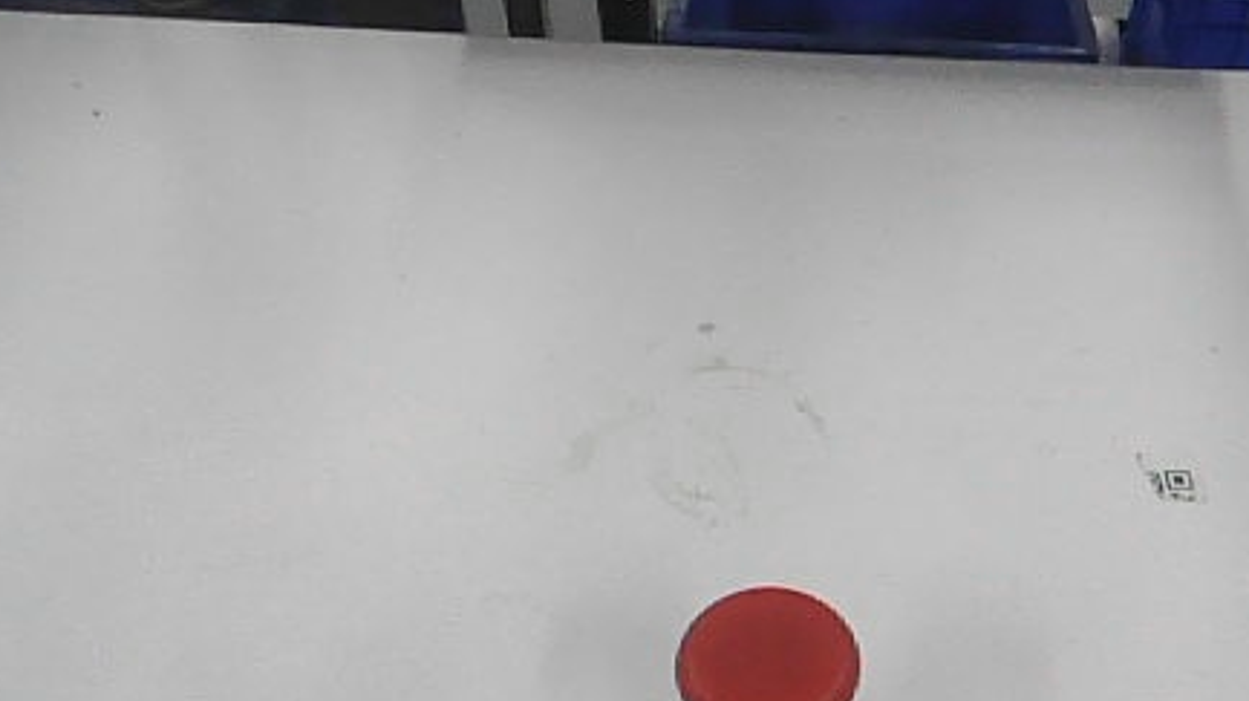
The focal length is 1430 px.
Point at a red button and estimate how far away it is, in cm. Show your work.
Pixel: (768, 664)
Edge pixels: (679, 664), (858, 664)
Size in the image = 858 - 679 = 179 px
Real size ~ 3.7 cm
Depth = focal length * real size / size in the image = 1430 * 3.7 / 179 = 29.6 cm
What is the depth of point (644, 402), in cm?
44.6
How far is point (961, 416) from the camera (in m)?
0.45
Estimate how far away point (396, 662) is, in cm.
38.2
